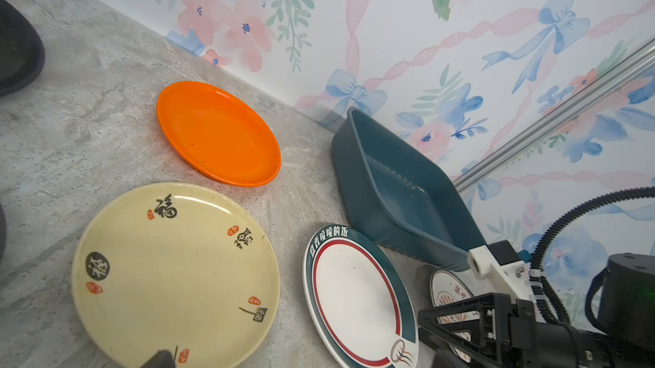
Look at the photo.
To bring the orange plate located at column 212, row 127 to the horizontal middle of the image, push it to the right.
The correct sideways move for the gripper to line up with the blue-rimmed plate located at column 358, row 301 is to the right.
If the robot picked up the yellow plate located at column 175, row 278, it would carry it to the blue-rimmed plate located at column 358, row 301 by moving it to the right in the frame.
